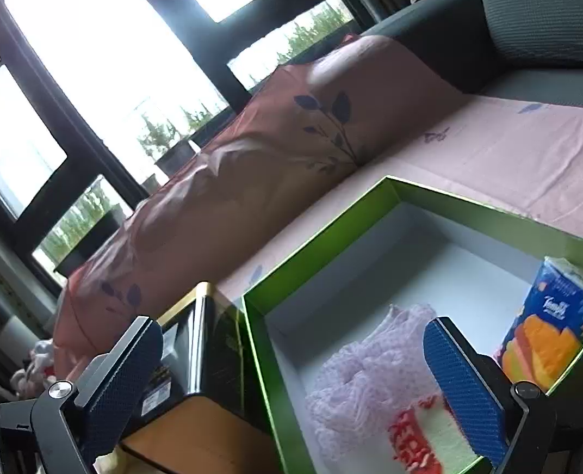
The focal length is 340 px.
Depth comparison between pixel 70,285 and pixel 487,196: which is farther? pixel 70,285
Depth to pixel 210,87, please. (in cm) around 125.7 cm
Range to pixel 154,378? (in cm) around 21.0 cm
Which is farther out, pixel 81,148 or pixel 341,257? pixel 81,148
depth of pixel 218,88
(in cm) around 119.4 cm
